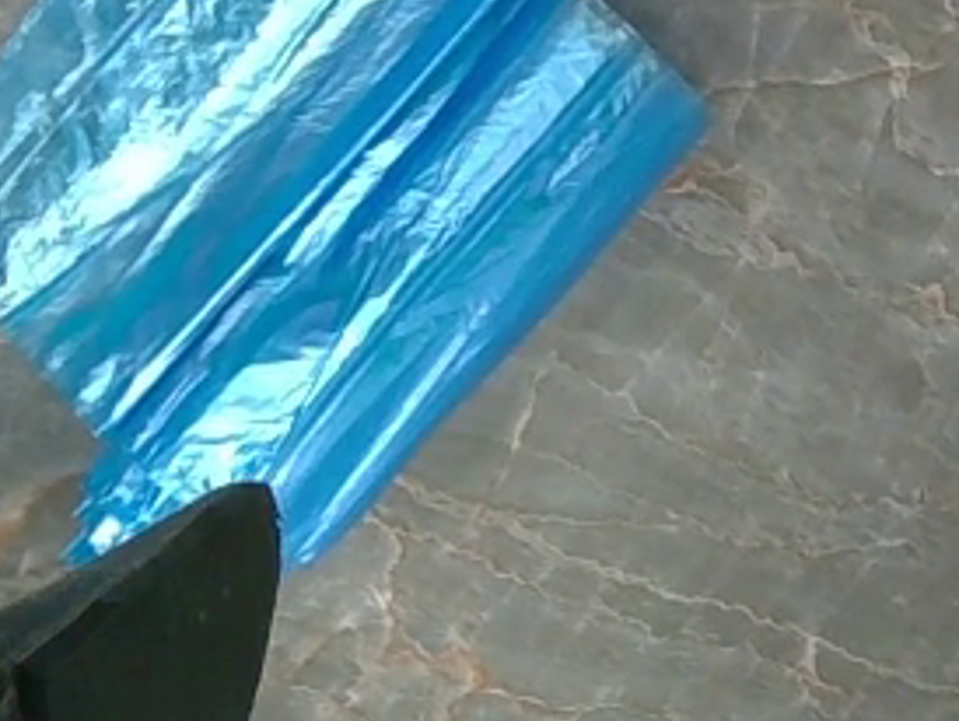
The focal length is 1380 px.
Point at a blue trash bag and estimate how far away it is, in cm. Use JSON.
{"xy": [306, 134], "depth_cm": 23.8}
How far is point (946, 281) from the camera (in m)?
0.31
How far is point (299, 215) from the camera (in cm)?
23.9
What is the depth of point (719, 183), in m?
0.29
